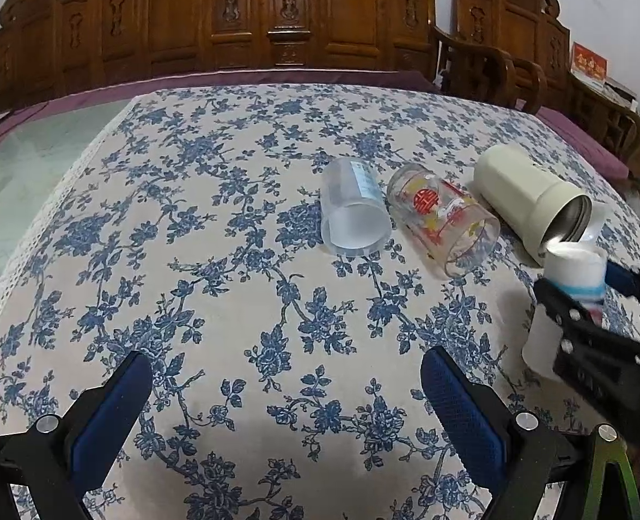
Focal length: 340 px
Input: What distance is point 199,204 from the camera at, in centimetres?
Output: About 33 centimetres.
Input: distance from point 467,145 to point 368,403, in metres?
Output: About 0.45 metres.
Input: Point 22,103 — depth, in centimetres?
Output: About 99 centimetres.
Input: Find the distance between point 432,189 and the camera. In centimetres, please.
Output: About 28 centimetres.
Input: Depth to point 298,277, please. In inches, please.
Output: About 11 inches.
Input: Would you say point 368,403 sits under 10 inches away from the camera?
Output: Yes.
